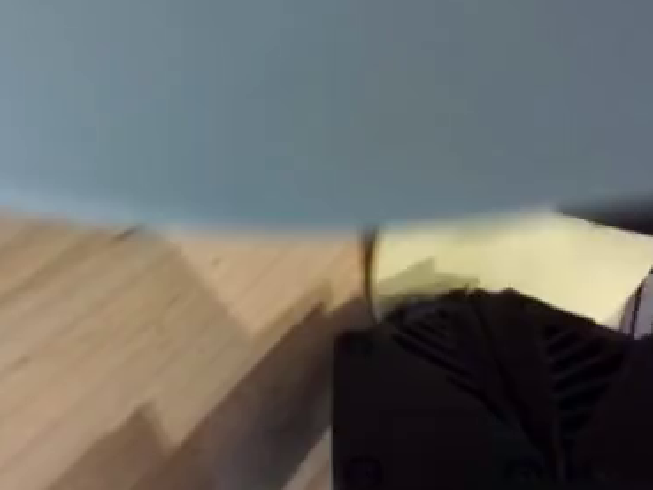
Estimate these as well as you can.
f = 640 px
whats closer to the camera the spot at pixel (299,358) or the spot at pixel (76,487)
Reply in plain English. The spot at pixel (76,487) is closer.
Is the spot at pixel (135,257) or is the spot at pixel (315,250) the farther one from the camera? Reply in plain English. I'd go with the spot at pixel (315,250).
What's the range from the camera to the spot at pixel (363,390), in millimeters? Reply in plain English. Roughly 143 millimetres from the viewpoint.
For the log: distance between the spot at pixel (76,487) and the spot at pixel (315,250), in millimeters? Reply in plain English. Around 74 millimetres, point to point.
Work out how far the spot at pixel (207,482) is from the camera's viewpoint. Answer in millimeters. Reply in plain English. The depth is 131 millimetres.
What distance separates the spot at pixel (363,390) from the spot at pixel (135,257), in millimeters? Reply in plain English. 63 millimetres or so.
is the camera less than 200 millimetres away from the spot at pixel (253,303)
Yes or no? Yes
